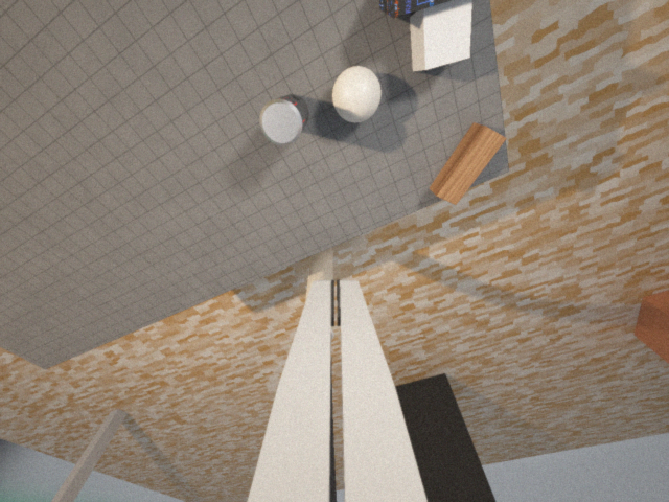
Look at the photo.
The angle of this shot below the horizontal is 56°.
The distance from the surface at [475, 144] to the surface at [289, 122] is 0.305 m.
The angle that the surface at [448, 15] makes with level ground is 0°.
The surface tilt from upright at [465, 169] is 90°.
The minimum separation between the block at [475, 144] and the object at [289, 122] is 0.260 m.
